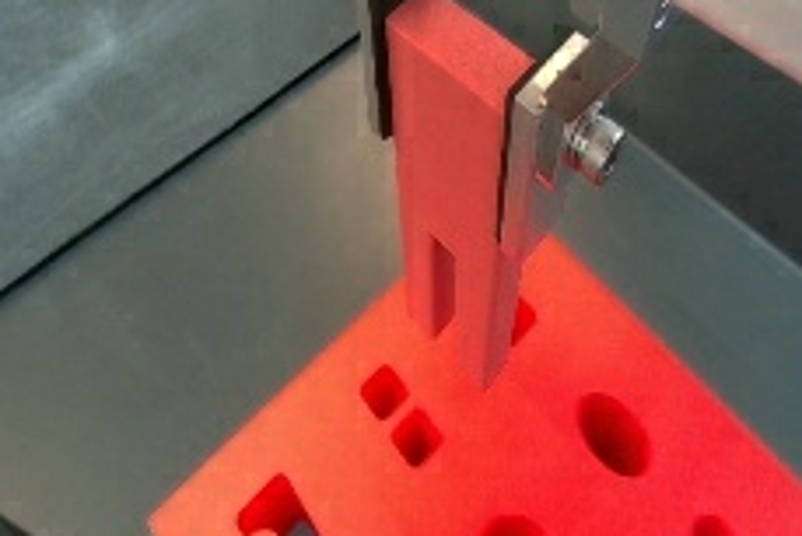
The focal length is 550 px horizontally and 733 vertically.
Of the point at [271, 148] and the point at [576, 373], the point at [271, 148] is lower.
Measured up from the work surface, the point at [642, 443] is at 0.04 m.
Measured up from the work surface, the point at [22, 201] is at 0.03 m.
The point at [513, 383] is 0.05 m above the work surface.
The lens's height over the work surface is 0.29 m.
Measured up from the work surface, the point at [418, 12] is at 0.22 m.
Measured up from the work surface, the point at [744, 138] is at 0.04 m.
